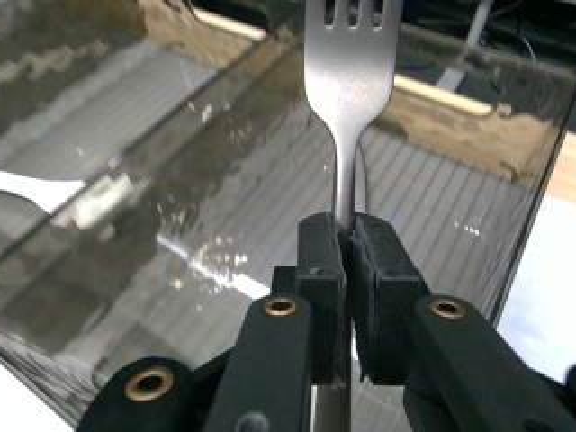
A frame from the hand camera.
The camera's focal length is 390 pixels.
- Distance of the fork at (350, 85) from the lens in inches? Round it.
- The fork at (350, 85) sits about 4 in away.
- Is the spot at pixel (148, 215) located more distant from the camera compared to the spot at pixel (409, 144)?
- no
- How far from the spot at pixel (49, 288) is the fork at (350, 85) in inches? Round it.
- Roughly 6 in in a straight line.
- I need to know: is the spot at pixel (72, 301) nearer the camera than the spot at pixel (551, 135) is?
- yes
